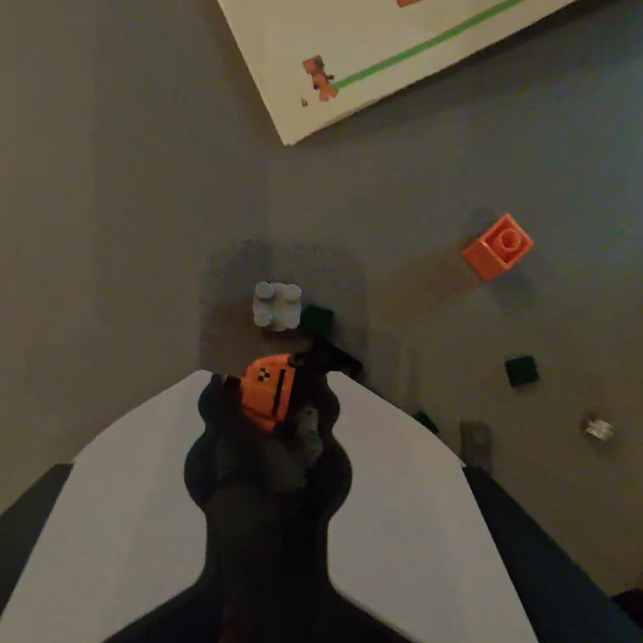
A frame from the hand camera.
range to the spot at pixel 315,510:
136 mm.
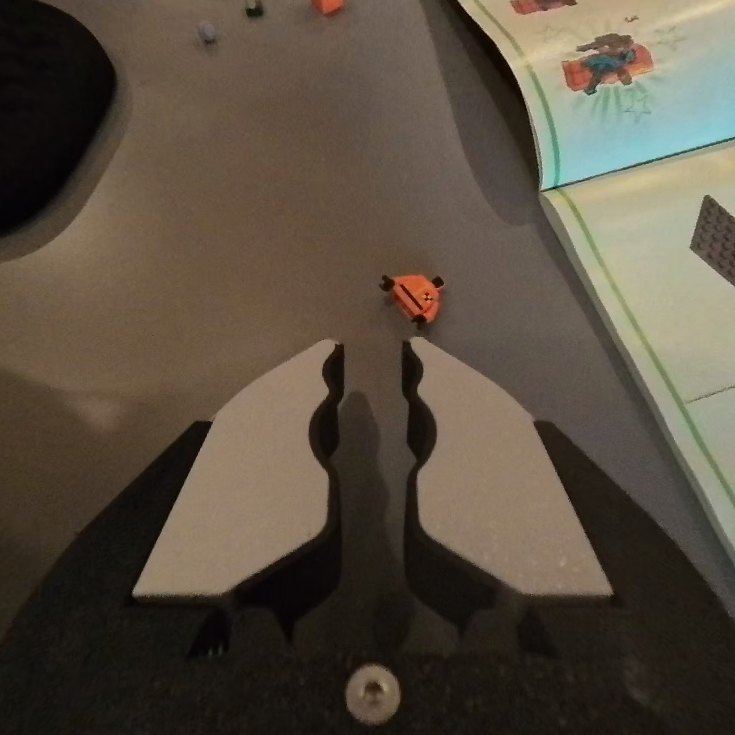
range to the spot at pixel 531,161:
203 mm.
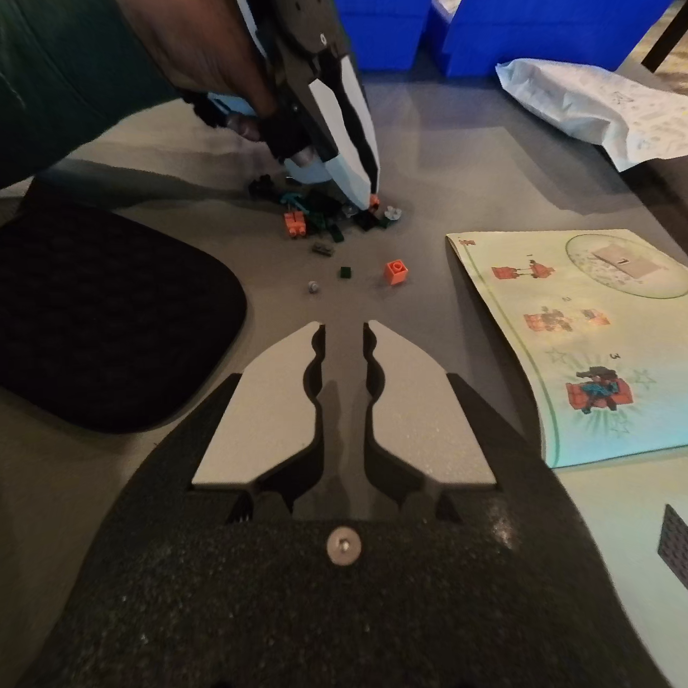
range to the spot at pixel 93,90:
183 mm.
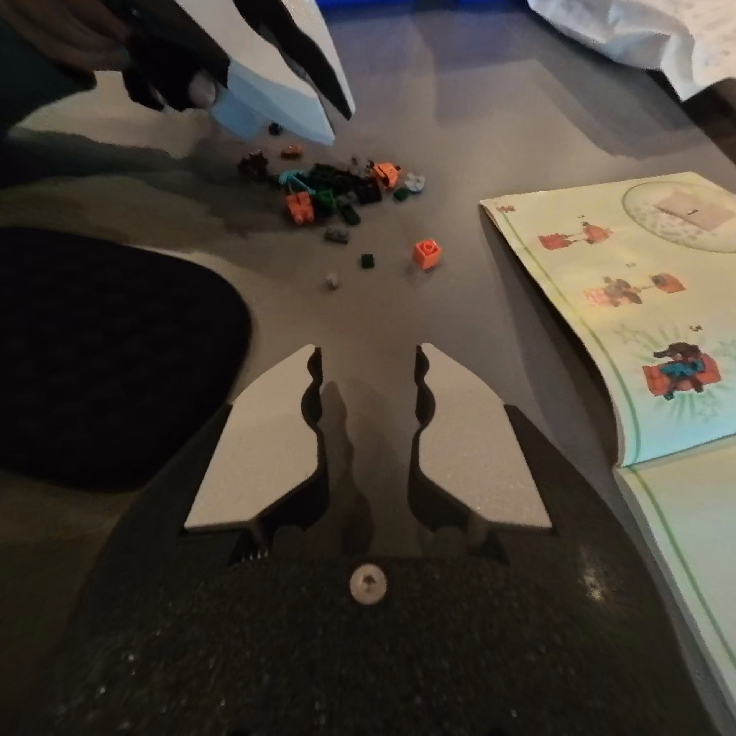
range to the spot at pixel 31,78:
179 mm.
